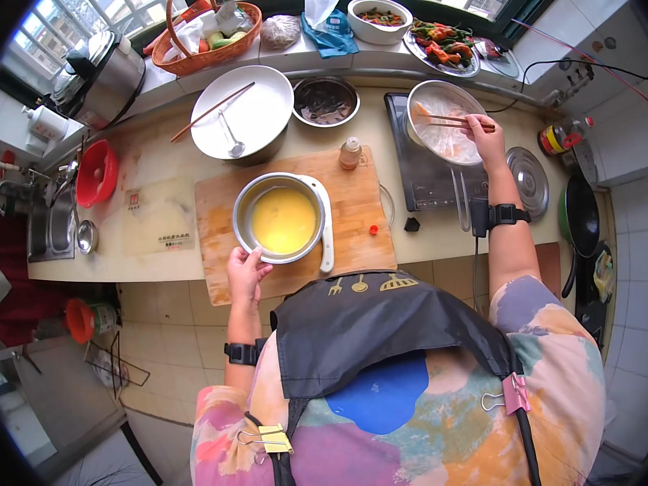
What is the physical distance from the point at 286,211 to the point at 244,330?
268 mm

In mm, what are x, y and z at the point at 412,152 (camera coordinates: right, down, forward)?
(226, -232, 580)

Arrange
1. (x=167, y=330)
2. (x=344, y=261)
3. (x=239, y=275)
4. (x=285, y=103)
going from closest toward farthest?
(x=239, y=275) < (x=285, y=103) < (x=344, y=261) < (x=167, y=330)

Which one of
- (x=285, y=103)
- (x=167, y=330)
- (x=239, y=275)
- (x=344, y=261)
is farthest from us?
(x=167, y=330)

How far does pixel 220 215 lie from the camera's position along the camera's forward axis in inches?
24.07

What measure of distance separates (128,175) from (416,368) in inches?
36.77

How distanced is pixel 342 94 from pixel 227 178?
400 mm

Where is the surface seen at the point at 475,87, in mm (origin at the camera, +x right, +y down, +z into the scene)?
(463, -485, 556)

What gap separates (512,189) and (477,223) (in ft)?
0.317

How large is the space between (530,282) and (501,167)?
220 mm

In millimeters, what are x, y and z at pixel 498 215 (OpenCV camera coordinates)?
(303, -48, 356)

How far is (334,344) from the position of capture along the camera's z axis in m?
0.218

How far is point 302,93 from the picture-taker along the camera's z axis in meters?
0.611

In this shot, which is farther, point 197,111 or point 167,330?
point 167,330

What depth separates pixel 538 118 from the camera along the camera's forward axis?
692 mm

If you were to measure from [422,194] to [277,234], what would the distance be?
0.362 metres

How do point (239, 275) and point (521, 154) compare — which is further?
point (521, 154)

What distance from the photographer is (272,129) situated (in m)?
0.483

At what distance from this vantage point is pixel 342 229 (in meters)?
0.605

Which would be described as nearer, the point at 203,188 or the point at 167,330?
the point at 203,188

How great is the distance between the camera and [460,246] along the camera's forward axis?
0.625 m

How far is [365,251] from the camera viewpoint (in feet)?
1.981

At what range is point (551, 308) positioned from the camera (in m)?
0.186
